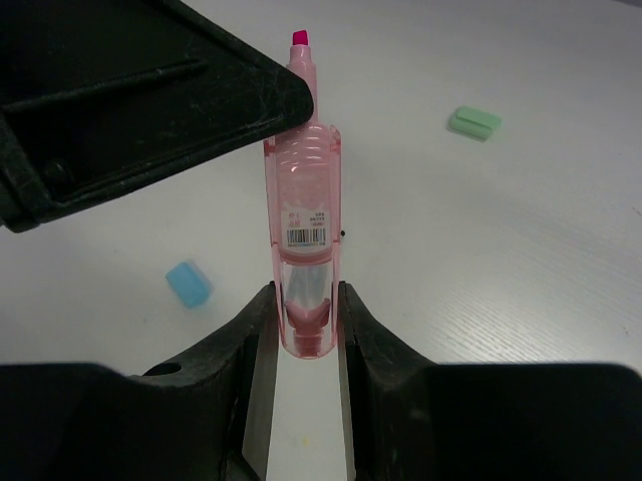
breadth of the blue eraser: 3 centimeters
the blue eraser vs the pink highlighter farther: the blue eraser
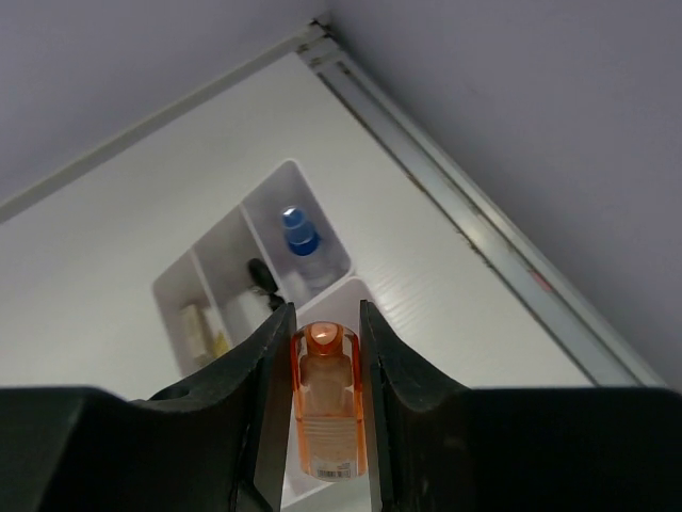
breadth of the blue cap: 2 centimeters
